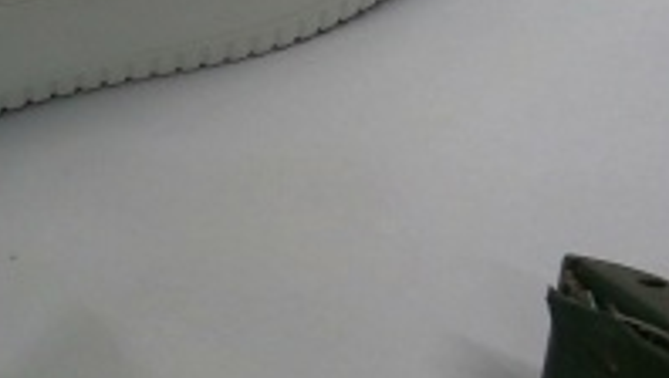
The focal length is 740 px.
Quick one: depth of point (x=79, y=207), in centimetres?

Point (x=79, y=207) sits about 12.1 centimetres away.

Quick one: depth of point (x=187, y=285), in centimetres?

Point (x=187, y=285) sits about 11.3 centimetres away.

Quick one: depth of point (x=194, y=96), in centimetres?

Point (x=194, y=96) sits about 14.4 centimetres away.

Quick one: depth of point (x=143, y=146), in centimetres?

Point (x=143, y=146) sits about 13.3 centimetres away.

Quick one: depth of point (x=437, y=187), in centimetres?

Point (x=437, y=187) sits about 13.5 centimetres away.

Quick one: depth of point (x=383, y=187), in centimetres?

Point (x=383, y=187) sits about 13.3 centimetres away.

